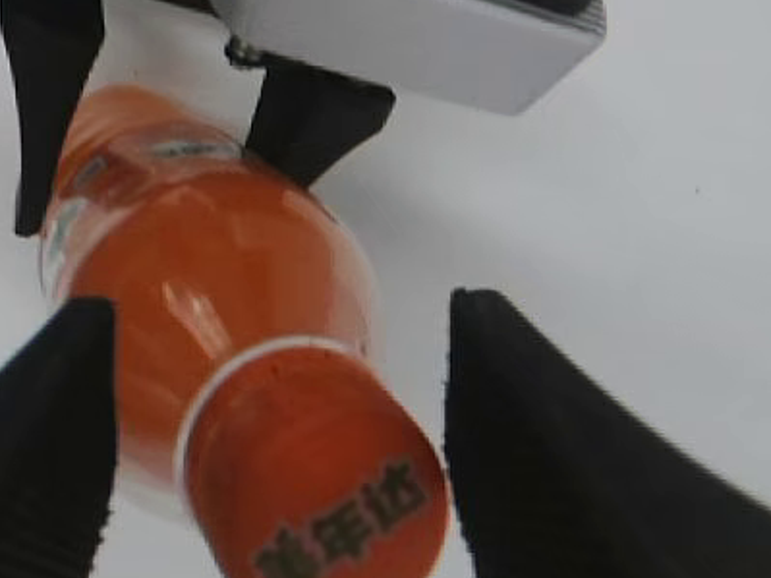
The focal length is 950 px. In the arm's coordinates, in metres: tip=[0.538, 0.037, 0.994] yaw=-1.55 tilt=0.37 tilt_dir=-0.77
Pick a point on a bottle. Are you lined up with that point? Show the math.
Bottle: pixel (215, 246)
Where the gripper would land: (289, 368)
Gap right in the image ≈ -0.004 m
Gap up in the image ≈ 0.009 m
Image right, in the arm's axes = (cos(yaw), sin(yaw)) = (cos(-1.55), sin(-1.55)) = (0.021, -1.000)
Image up, in the arm's axes = (-sin(yaw), cos(yaw)) = (1.000, 0.021)
Move = gap right × image right + gap up × image up = -0.004 × (0.021, -1.000) + 0.009 × (1.000, 0.021) = (0.009, 0.004) m
Goal = tip + move = (0.538, 0.037) + (0.009, 0.004) = (0.547, 0.041) m
Length of the move = √(0.009² + 0.004²) = 0.010 m
Lined up (within 0.02 m)? 0.010 < 0.02, so yes
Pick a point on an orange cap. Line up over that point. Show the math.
Orange cap: pixel (321, 486)
Where the gripper would land: (289, 368)
Gap right in the image ≈ -0.001 m
Gap up in the image ≈ -0.009 m
Image right, in the arm's axes = (cos(yaw), sin(yaw)) = (cos(-1.55), sin(-1.55)) = (0.021, -1.000)
Image up, in the arm's axes = (-sin(yaw), cos(yaw)) = (1.000, 0.021)
Move = gap right × image right + gap up × image up = -0.001 × (0.021, -1.000) + (-0.009) × (1.000, 0.021) = (-0.009, 0.001) m
Goal = tip + move = (0.538, 0.037) + (-0.009, 0.001) = (0.529, 0.038) m
Length of the move = √((-0.009)² + 0.001²) = 0.009 m
Lined up before moving (within 0.02 m)? 0.009 < 0.02, so yes
